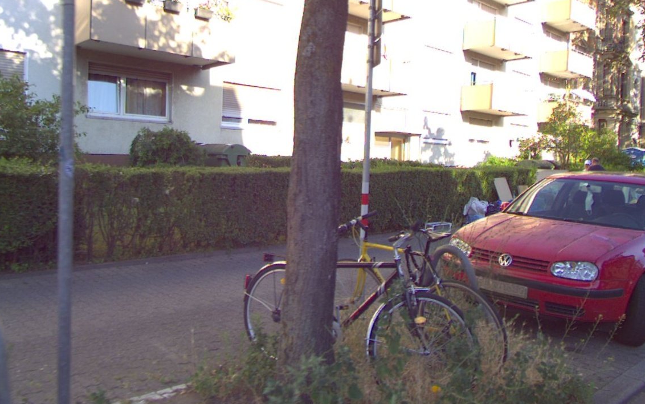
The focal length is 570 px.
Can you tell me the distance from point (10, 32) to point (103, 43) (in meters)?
2.07

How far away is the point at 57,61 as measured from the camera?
1293 centimetres

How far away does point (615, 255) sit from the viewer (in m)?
4.98

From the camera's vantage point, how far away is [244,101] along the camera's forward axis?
17445 millimetres

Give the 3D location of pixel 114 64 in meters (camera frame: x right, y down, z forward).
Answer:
(-5.43, -3.43, 14.13)

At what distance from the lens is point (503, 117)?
2965 centimetres

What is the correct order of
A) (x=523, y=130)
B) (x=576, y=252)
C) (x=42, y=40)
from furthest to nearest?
1. (x=523, y=130)
2. (x=42, y=40)
3. (x=576, y=252)

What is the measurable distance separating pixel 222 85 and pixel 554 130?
12498 mm

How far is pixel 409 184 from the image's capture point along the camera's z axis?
10879 mm

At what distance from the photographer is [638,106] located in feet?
148

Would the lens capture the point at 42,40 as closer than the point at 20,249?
No

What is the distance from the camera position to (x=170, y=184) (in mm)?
7197

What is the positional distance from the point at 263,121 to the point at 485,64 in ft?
47.5

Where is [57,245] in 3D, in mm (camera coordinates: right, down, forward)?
(-3062, 486, 6280)

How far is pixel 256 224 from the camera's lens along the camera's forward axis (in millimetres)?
8202

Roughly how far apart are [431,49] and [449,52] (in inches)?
57.4

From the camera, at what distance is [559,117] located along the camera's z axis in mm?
21289

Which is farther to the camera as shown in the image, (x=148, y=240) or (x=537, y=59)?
(x=537, y=59)

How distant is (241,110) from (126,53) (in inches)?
166

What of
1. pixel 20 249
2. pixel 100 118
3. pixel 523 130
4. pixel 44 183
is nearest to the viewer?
pixel 44 183

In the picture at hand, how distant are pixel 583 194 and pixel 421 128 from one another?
54.1 feet

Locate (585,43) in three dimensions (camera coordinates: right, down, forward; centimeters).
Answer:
(1622, -954, 3678)

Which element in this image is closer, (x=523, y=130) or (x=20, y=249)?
(x=20, y=249)
